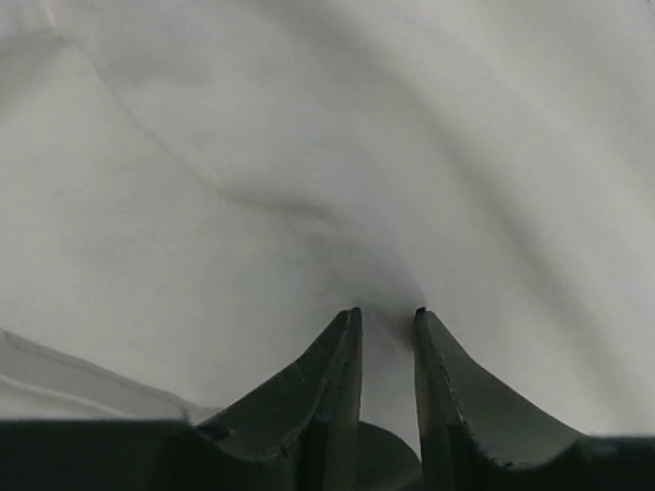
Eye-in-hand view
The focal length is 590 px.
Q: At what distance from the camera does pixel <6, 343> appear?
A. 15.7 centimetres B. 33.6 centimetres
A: A
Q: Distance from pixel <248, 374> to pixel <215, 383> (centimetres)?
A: 0.9 centimetres.
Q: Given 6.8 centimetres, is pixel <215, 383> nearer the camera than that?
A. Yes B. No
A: B
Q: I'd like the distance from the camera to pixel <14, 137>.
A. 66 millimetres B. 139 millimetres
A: B
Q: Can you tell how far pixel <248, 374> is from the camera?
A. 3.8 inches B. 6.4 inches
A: B
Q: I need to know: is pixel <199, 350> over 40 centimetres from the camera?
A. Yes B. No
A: B
